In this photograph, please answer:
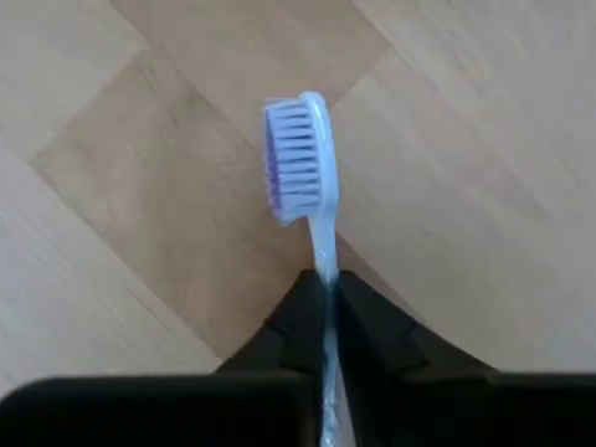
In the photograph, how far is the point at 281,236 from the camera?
0.11 meters

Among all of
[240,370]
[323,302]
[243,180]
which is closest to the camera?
[240,370]

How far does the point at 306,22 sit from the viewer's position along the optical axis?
108 mm

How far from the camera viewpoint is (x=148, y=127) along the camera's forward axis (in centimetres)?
10.8

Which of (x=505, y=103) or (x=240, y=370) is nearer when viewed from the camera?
(x=240, y=370)

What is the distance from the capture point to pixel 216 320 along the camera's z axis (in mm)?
110

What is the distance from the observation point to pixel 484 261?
11.1 cm

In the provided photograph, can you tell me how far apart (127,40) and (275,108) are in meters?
0.05

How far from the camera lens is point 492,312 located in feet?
0.37

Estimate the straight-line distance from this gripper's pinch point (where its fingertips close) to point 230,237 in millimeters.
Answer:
31

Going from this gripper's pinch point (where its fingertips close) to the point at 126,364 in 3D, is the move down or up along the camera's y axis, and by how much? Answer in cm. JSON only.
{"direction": "down", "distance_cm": 2.1}

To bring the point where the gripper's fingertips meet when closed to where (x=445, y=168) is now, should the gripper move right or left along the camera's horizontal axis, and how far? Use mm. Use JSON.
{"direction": "right", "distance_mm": 31}

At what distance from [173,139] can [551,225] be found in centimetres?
10.7

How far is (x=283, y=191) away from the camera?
98mm

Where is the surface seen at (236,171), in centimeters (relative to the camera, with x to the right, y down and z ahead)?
(-1.7, -1.4, 10.9)

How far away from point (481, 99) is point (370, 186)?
0.04m

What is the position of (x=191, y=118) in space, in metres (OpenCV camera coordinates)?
(-0.029, -0.028, 0.108)

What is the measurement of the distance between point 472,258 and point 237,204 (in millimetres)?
66

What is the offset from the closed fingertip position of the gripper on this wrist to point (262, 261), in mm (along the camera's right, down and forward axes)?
(-19, -7, 1)

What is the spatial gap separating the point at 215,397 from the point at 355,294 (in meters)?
0.06

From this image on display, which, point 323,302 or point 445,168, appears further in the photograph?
point 445,168

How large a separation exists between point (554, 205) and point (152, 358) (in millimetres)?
119

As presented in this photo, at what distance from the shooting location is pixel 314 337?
0.07 m

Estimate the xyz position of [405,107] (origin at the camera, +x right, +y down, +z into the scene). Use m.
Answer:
(0.029, -0.032, 0.110)

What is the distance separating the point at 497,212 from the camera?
111mm

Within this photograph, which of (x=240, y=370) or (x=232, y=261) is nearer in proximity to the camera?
(x=240, y=370)

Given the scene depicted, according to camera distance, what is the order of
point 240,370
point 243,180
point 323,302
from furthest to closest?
point 243,180, point 323,302, point 240,370
